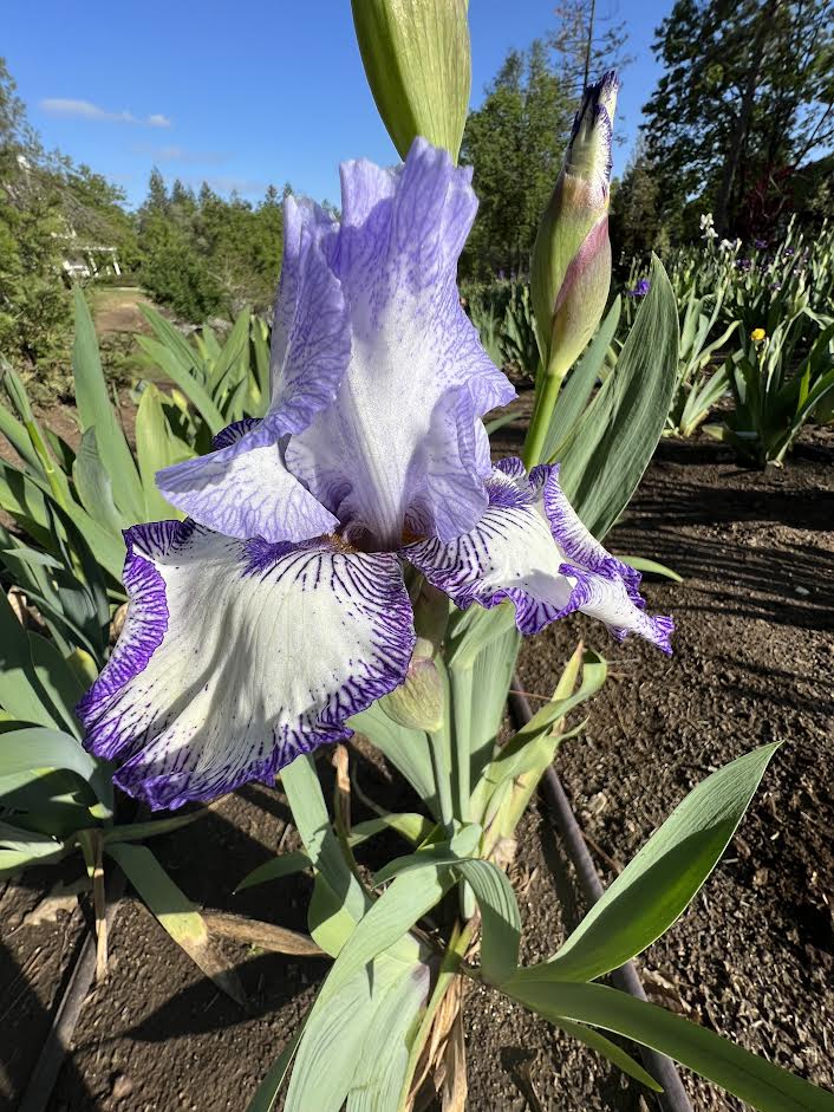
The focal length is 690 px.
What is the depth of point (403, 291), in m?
0.148
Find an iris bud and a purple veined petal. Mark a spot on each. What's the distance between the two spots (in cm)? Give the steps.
Iris bud: at (575, 236), depth ≈ 16.9 cm
Purple veined petal: at (403, 359), depth ≈ 15.4 cm
Offset in the image plane ≈ 5.5 cm
Depth offset = 16.9 - 15.4 = 1.5 cm
Straight-line distance = sqrt(offset in the image plane^2 + depth offset^2) = sqrt(5.5^2 + 1.5^2) = 5.7 cm
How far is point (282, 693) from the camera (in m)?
0.134
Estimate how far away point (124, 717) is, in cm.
14.3
